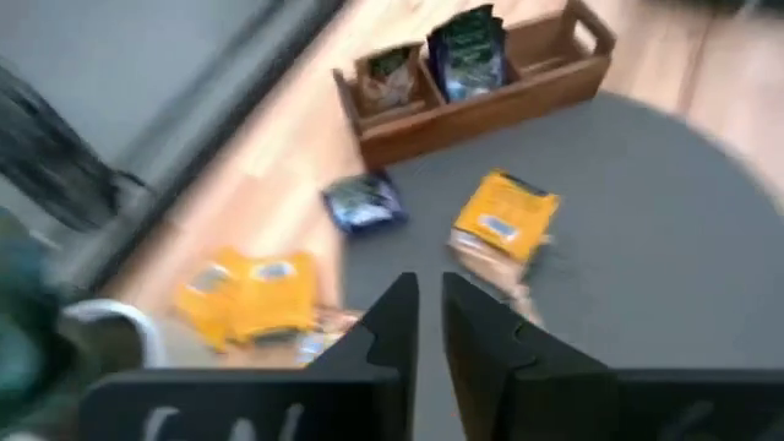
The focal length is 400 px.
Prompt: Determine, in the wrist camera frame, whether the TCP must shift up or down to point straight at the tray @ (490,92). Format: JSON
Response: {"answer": "up"}

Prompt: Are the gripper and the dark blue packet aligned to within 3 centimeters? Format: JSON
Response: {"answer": false}

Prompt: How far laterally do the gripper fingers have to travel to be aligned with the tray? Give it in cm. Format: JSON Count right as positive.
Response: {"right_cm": 7.3}

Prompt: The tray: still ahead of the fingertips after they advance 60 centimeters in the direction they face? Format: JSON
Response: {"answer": false}

